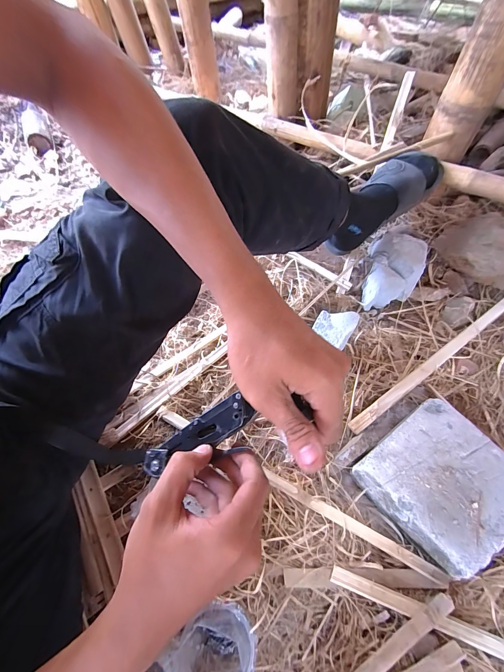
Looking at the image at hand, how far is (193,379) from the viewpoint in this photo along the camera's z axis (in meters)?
0.568

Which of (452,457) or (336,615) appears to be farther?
(452,457)

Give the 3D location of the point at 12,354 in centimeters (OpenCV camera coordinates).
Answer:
(-26.7, 2.5, 33.3)

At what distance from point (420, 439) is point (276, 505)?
0.259m

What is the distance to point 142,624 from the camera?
0.165 meters

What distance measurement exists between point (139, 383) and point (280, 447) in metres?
0.296

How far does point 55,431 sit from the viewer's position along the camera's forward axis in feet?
1.147

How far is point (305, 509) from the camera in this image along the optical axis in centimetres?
45.2

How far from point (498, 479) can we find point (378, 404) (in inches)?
8.12

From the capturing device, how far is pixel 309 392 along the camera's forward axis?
0.194m

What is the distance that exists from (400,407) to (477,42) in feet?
2.400

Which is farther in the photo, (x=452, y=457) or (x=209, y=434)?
(x=452, y=457)

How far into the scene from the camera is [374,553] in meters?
0.429

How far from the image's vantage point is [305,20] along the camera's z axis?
32.93 inches

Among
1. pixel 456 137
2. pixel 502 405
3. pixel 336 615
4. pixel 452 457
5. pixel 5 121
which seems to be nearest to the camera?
pixel 336 615

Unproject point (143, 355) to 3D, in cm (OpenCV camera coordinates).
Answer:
(-13.7, 3.1, 37.7)

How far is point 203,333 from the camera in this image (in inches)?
25.04

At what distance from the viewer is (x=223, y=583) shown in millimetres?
176

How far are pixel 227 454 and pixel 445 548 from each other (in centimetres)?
37.3

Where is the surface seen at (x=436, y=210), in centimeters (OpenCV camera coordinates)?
(50.9, -33.2, 85.1)

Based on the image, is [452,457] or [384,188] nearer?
[452,457]

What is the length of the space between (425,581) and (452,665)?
8.6 centimetres

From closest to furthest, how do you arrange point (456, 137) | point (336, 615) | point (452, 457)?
point (336, 615), point (452, 457), point (456, 137)
